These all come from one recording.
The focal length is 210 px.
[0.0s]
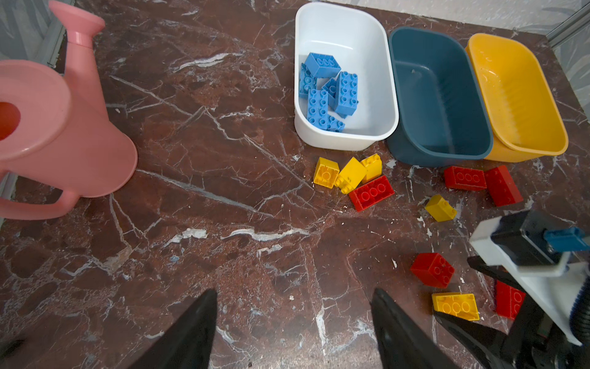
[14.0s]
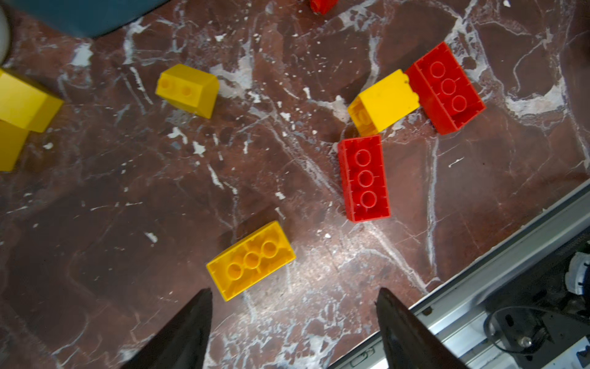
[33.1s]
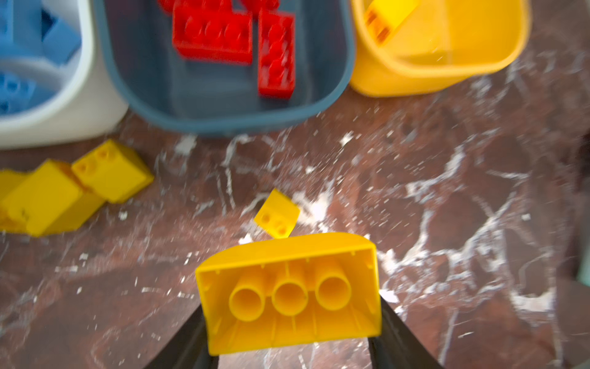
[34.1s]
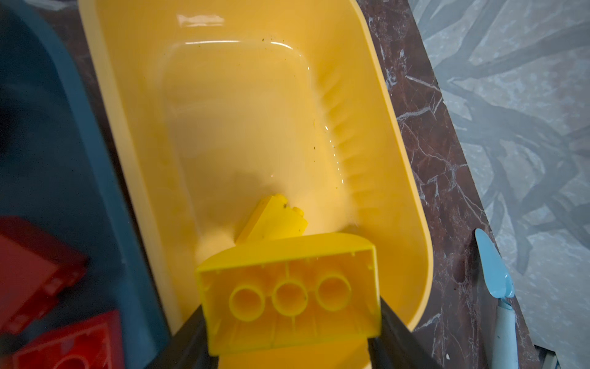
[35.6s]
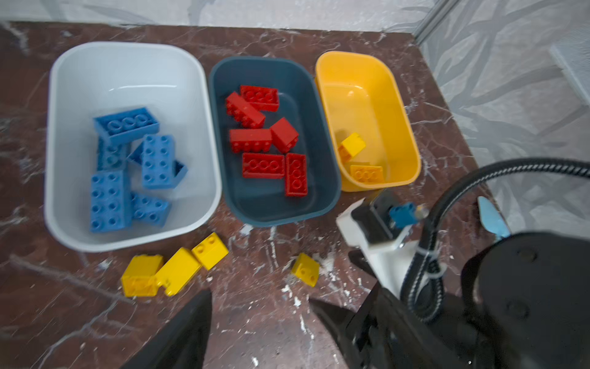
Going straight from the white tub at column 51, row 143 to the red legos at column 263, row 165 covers two hundred thirty-three millimetres.
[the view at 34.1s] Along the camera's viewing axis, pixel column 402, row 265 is one hundred sixty-four millimetres out.
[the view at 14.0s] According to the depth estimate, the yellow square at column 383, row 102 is one hundred sixty millimetres from the camera.
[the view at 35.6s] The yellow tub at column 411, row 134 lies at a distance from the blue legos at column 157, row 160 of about four hundred three millimetres.
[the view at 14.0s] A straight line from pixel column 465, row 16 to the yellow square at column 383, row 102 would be one hundred thirty-five millimetres long.
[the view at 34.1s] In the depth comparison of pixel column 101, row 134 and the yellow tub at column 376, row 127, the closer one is pixel column 101, row 134.
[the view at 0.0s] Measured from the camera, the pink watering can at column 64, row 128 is one hundred eighty-six millimetres away.
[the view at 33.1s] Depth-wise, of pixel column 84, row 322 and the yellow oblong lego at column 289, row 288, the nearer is the yellow oblong lego at column 289, row 288.
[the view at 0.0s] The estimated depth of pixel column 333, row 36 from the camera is four hundred one millimetres.
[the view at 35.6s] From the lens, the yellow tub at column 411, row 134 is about three hundred seventy-three millimetres away.
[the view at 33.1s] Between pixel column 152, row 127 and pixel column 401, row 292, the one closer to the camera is pixel column 152, row 127.
